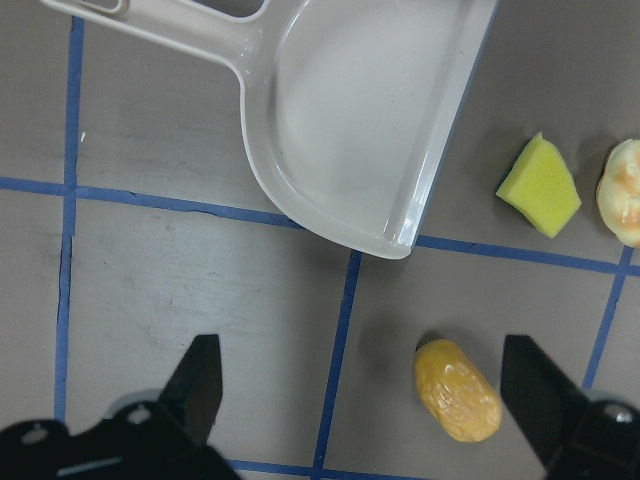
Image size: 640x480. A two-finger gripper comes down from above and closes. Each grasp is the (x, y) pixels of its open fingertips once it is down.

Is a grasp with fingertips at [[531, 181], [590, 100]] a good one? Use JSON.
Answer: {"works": false, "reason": "finger_hits_object"}

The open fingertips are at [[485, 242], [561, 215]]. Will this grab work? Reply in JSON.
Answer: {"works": false, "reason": "finger_hits_object"}

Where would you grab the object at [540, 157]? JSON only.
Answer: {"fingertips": [[523, 239], [557, 133]]}

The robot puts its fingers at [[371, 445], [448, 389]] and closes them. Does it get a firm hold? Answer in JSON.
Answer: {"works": false, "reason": "finger_hits_object"}

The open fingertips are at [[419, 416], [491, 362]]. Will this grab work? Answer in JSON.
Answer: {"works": true}

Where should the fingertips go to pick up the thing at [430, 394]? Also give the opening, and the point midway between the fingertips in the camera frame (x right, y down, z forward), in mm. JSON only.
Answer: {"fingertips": [[417, 411], [487, 360]], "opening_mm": 75, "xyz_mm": [107, 128, 402]}

